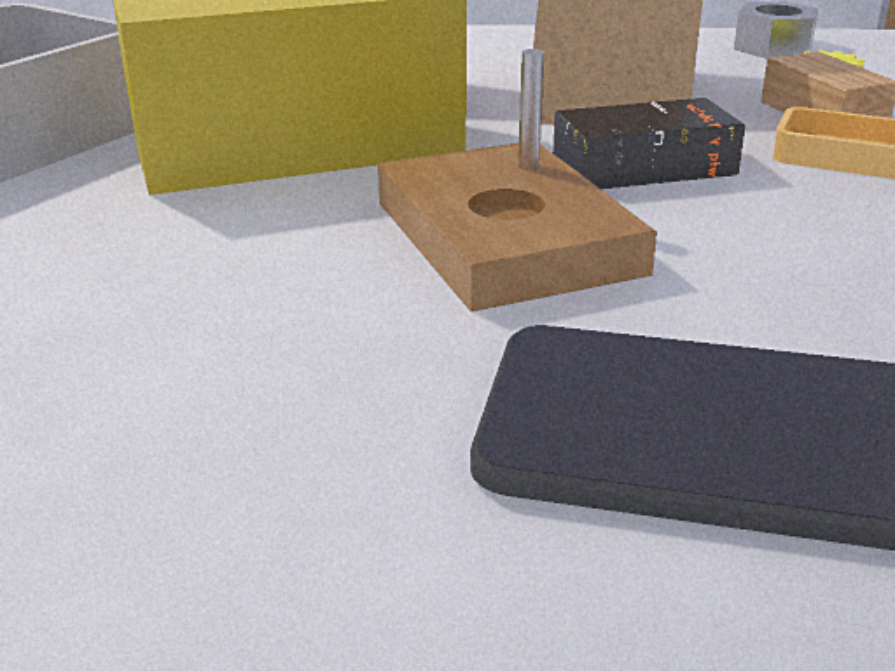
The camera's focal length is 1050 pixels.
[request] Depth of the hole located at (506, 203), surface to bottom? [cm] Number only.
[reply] 0.6
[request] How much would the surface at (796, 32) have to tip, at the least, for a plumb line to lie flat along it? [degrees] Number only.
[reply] 0
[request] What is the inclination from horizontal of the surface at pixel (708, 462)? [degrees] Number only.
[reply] 0
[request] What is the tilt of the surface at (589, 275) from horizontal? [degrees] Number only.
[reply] 90
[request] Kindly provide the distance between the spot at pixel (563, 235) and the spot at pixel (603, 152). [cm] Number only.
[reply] 7.7
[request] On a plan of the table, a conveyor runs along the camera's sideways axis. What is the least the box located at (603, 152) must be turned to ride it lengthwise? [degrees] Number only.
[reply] 14
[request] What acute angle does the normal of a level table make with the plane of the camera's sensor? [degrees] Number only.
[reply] 31
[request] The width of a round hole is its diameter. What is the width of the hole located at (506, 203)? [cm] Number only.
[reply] 2.6
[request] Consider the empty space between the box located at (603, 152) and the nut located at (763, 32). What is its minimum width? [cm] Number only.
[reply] 14.2
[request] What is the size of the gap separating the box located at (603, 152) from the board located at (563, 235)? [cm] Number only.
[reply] 1.1
